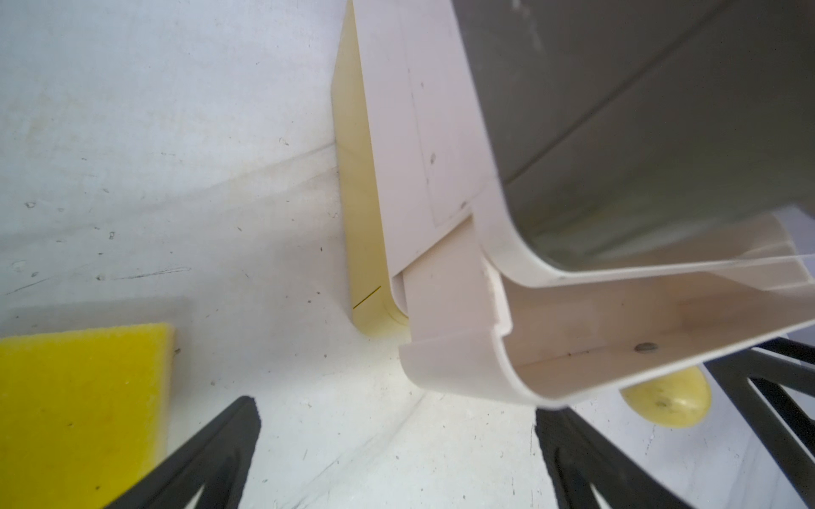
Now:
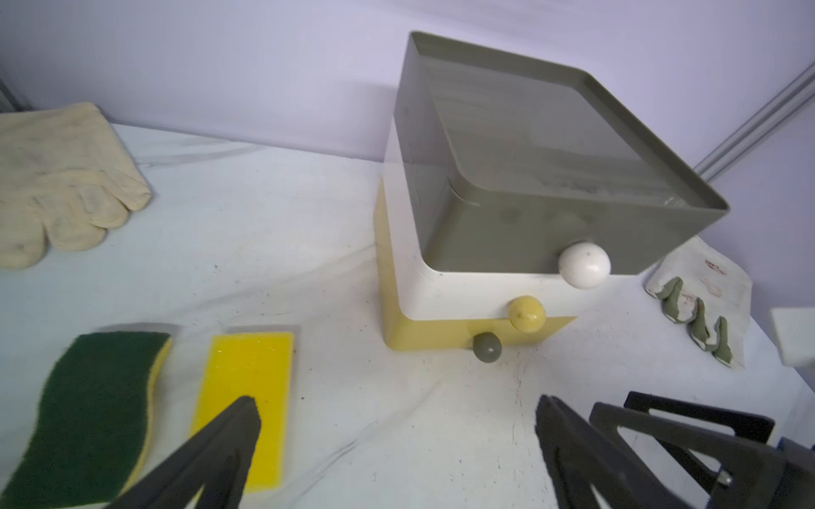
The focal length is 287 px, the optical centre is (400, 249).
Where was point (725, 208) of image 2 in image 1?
out of view
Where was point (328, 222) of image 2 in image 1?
[244, 92]
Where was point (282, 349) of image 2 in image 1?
[138, 363]
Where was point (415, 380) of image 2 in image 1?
[400, 381]
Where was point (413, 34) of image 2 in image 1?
out of view
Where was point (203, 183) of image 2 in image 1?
out of view
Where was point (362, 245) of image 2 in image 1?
[311, 144]
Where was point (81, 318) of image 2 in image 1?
out of view
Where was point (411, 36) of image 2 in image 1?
out of view
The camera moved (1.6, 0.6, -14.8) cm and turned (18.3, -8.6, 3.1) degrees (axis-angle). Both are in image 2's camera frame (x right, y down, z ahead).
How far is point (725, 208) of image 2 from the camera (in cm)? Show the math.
Match in image 1: out of view, so can't triangulate
Depth ≈ 19.1 cm
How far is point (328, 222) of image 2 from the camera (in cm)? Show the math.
Match in image 1: (244, 92)
Lens distortion: small, but non-square pixels can throw off triangulation
Depth ≈ 39.5 cm
